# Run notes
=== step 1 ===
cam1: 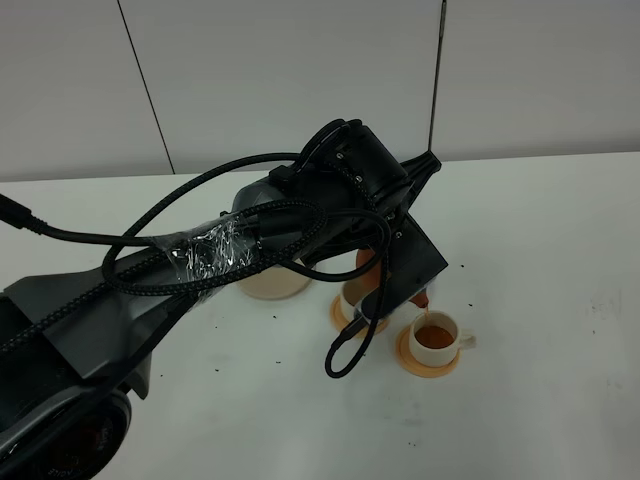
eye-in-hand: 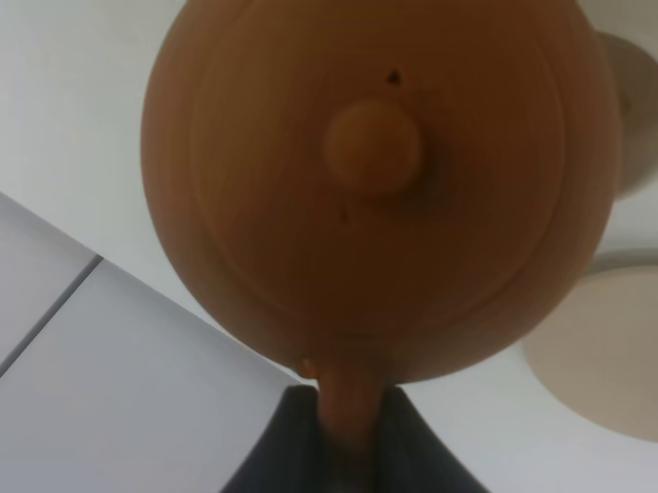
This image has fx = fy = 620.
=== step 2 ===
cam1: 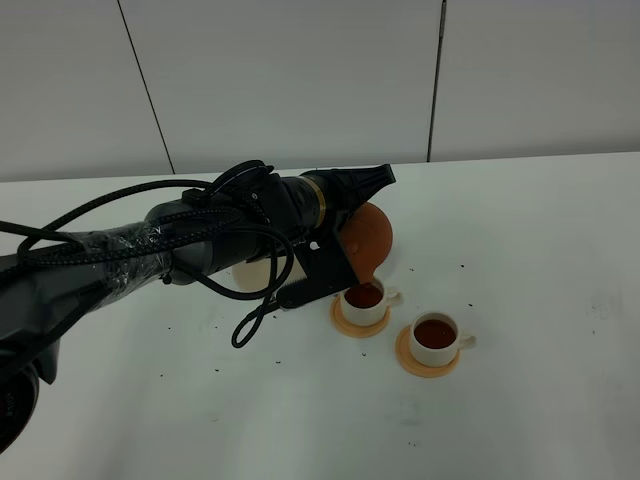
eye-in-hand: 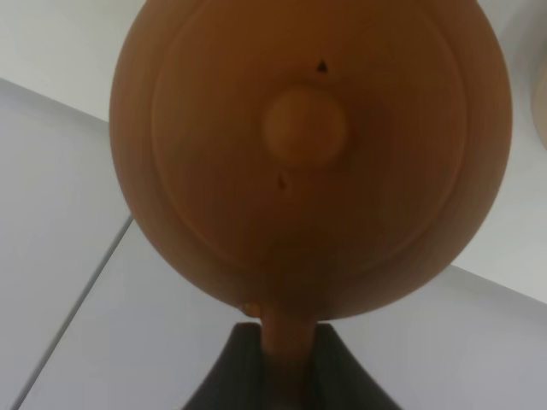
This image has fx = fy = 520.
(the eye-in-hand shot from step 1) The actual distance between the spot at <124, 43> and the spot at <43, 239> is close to 13.7 centimetres.
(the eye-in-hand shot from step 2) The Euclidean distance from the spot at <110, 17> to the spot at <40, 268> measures 16.5 centimetres.
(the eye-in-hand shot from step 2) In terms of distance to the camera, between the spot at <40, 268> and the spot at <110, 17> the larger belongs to the spot at <40, 268>.
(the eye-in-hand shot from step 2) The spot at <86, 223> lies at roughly 32.2 centimetres from the camera.
